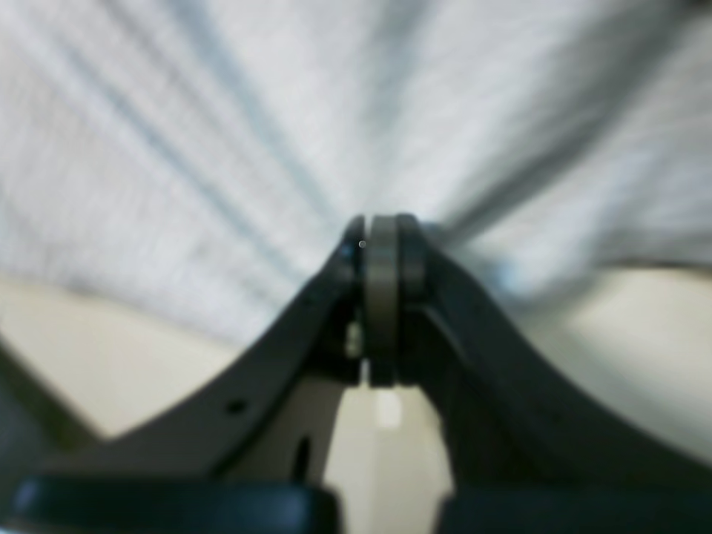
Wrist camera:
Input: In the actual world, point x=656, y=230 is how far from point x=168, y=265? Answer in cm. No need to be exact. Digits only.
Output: 16
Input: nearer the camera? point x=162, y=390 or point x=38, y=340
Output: point x=162, y=390
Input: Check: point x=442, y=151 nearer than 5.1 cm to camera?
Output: No
